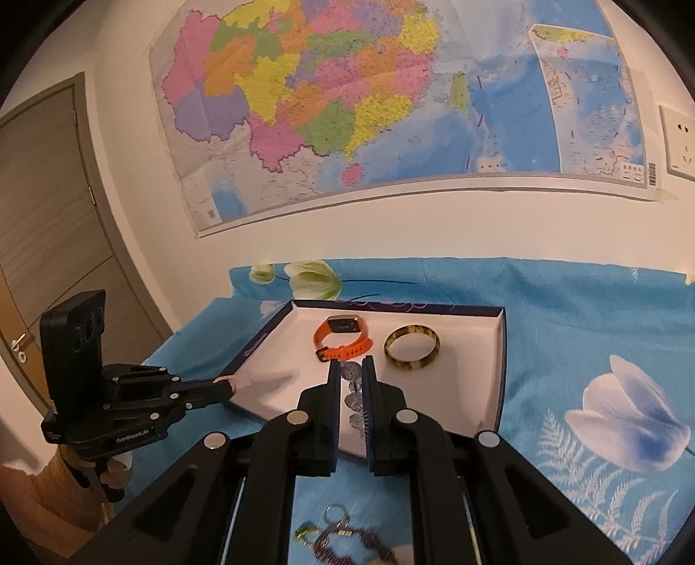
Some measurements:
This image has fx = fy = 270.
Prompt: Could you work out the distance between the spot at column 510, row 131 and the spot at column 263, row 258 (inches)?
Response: 19.7 in

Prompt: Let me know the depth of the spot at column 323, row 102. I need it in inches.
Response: 11.4 in

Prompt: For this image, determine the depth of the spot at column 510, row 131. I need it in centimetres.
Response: 21.2 cm

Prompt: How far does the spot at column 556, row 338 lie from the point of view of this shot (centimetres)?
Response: 21.8 cm

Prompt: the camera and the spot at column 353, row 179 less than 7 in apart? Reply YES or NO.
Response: NO

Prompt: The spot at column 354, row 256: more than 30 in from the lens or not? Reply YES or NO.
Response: NO

